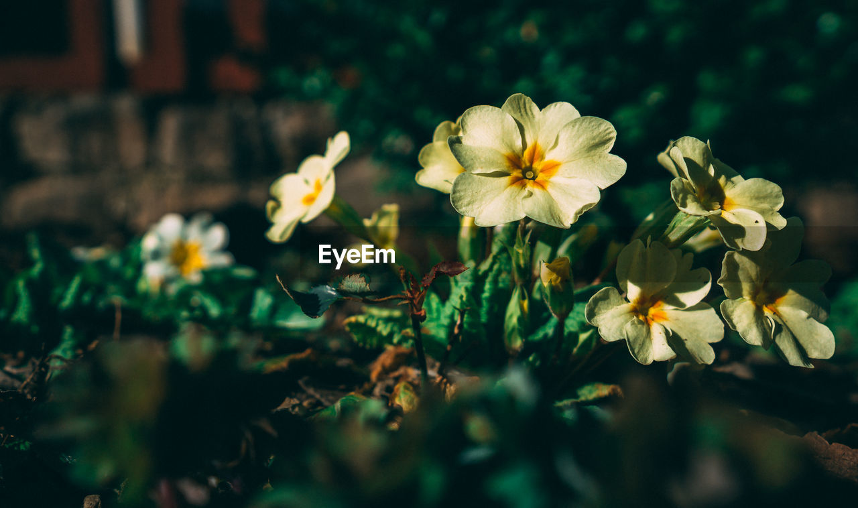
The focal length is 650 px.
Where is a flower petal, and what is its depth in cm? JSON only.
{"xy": [560, 201], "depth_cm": 12.6}
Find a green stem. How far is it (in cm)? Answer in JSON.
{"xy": [419, 351], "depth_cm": 14.1}
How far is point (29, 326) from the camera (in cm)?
18.8
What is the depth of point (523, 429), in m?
0.097
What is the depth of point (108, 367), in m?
0.102
